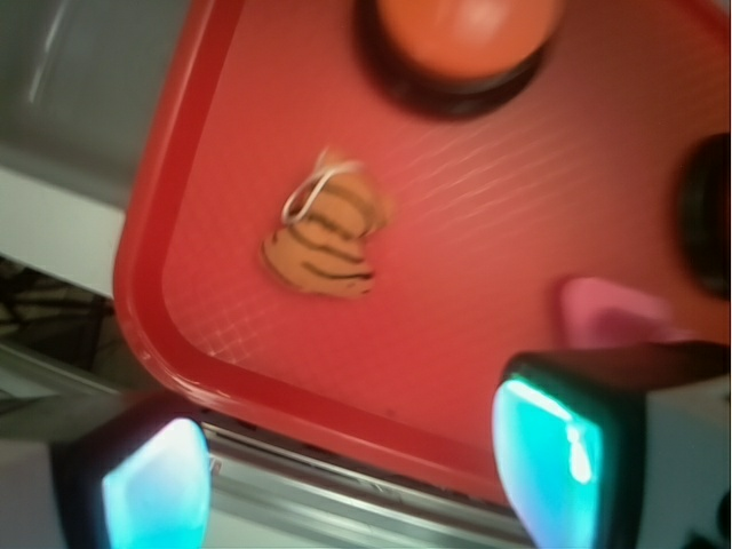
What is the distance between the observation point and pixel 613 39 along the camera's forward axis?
6.28 inches

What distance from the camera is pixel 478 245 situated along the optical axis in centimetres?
17.3

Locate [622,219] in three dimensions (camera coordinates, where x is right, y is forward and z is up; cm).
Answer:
(12.9, 16.9, 2.9)

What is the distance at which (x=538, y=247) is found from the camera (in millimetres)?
172

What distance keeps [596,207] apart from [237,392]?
7.41 inches

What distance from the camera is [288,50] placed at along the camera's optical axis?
16.7 cm

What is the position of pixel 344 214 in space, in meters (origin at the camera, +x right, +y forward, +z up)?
(-0.001, 0.142, 0.025)

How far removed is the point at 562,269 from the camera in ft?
0.567

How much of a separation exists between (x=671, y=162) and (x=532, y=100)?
75mm

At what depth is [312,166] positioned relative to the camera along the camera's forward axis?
6.81 inches

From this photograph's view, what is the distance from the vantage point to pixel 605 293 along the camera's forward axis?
166 millimetres

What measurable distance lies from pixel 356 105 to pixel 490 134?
0.203 feet

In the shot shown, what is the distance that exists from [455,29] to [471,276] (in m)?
0.101

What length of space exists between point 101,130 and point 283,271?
0.119 meters

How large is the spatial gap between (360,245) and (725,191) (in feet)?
0.526

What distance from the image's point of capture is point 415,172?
0.561 ft

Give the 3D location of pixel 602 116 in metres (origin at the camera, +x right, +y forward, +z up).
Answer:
(0.117, 0.164, 0.075)

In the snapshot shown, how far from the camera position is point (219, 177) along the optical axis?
175mm
